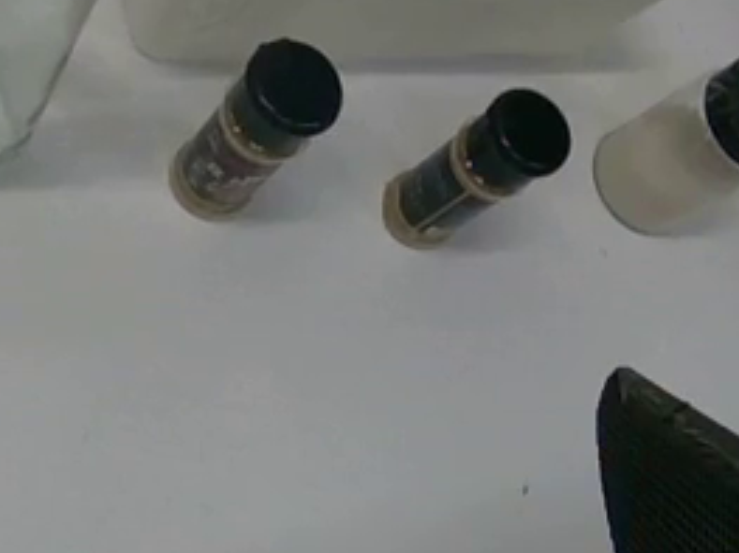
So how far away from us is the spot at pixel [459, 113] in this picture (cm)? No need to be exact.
59 centimeters.

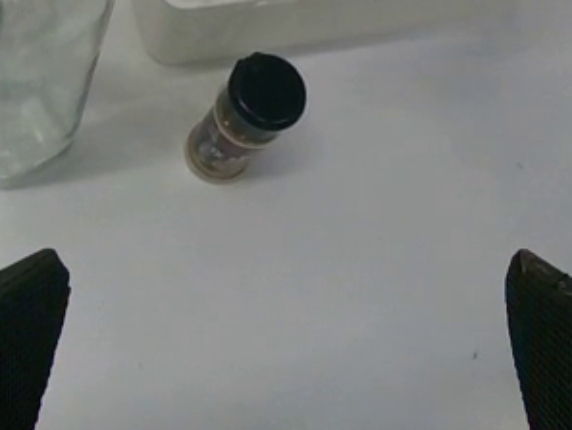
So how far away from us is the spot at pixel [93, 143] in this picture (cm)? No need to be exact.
44 centimeters.

